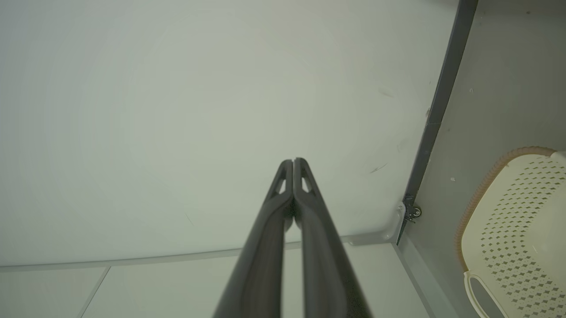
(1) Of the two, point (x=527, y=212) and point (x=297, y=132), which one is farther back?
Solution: Point (x=297, y=132).
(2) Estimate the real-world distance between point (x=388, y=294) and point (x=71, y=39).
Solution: 42.8 inches.
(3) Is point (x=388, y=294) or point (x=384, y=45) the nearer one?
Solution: Point (x=384, y=45).
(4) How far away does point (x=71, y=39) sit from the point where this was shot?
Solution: 16.7 inches.
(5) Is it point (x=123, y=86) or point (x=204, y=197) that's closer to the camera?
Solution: Point (x=123, y=86).
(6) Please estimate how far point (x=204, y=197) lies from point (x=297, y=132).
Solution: 14.6 inches.
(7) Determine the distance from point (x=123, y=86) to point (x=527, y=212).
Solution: 33.6 inches.
